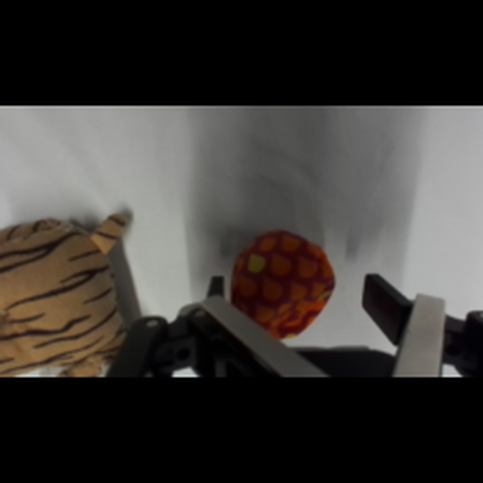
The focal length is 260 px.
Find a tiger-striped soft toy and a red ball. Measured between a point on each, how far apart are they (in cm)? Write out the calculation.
Tiger-striped soft toy: pixel (54, 292), depth ≈ 13.0 cm
Red ball: pixel (283, 283), depth ≈ 12.9 cm
Difference across the image ≈ 11.4 cm
Depth difference = 13.0 - 12.9 = 0.1 cm
Distance = √(difference across the image² + depth difference²) = √(11.4² + 0.1²) = 11.4 cm
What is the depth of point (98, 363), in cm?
14.9
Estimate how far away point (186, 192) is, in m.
0.17
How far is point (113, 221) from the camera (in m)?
0.15
